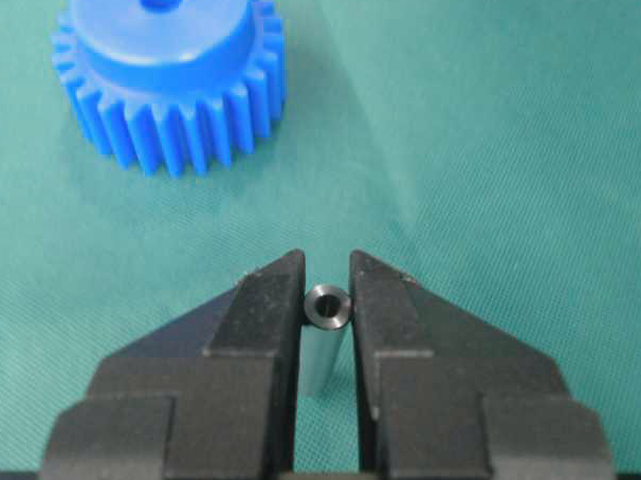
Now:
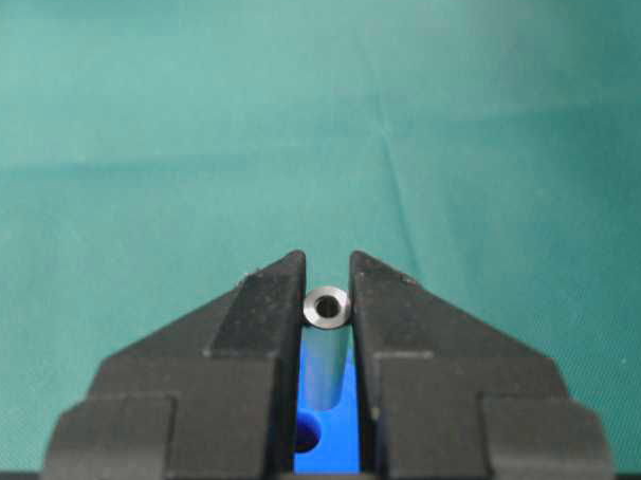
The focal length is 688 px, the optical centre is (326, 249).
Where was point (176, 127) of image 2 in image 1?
out of view
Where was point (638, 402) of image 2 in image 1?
[505, 28]
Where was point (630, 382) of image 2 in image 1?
[498, 14]
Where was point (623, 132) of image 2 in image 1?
out of view
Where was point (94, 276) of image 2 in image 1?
out of view
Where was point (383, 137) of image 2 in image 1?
out of view
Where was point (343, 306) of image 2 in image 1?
moved
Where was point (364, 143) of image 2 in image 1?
out of view
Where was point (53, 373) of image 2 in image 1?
out of view
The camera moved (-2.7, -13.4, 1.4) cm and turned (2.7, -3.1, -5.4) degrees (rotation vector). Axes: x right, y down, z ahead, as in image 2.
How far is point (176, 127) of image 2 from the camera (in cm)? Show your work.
Match in image 1: out of view, so can't triangulate
Estimated depth ≈ 35.2 cm
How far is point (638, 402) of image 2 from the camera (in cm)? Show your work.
Match in image 1: (505, 28)
Lens distortion: small
Without the rotation = (505, 28) rotated by (-2.7, 3.1, 5.4) degrees = (561, 79)
Parallax in y = 79 − 402 = -323 px
Pixels from centre = 79 − 249 = -170 px
Depth = (focal length × move down − pixels from centre × move ahead) / parallax = (688 × (-13.4) − (-170) × 1.4) / (-323) = (-9219.2 − (-238)) / (-323) = -8981.2 / (-323) = 27.8 cm
